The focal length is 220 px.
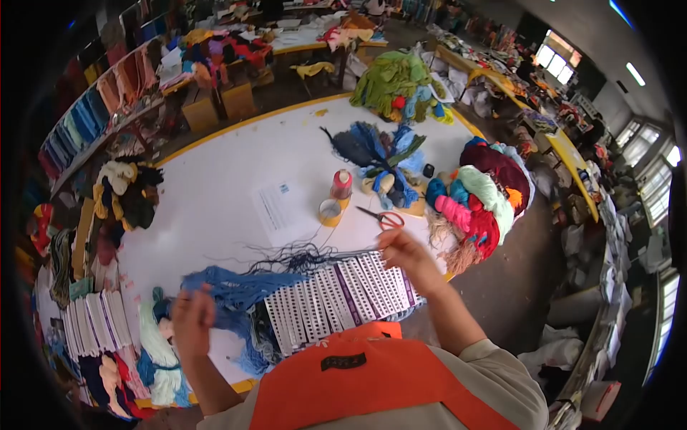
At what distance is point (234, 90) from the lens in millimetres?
1712

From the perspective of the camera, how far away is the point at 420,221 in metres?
0.927

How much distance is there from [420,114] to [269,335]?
1.365 meters

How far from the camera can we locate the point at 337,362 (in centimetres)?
24.4

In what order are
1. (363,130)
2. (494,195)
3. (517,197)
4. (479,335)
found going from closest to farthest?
(479,335), (494,195), (517,197), (363,130)

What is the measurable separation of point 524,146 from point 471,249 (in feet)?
7.576

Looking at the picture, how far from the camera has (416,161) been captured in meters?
1.070

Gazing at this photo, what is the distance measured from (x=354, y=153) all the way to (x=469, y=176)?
541 mm

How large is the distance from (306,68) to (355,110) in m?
1.197

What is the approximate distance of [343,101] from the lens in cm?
124.8

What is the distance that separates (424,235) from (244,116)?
2.296m

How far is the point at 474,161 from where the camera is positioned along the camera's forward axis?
0.915m

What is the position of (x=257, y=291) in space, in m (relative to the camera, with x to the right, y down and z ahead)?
(-0.325, 0.258, 0.691)

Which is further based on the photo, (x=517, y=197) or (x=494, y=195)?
(x=517, y=197)

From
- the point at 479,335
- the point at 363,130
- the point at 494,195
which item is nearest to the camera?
the point at 479,335

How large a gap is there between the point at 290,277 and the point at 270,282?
7.4cm

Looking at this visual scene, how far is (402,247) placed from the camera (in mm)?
374

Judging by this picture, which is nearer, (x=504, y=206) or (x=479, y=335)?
(x=479, y=335)

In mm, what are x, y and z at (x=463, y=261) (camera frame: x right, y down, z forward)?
(479, 189, 840)

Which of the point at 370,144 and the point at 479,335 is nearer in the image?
the point at 479,335

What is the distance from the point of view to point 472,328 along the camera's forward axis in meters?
0.325

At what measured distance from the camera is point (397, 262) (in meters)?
0.369

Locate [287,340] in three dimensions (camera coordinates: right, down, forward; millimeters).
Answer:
(-188, 365, 561)
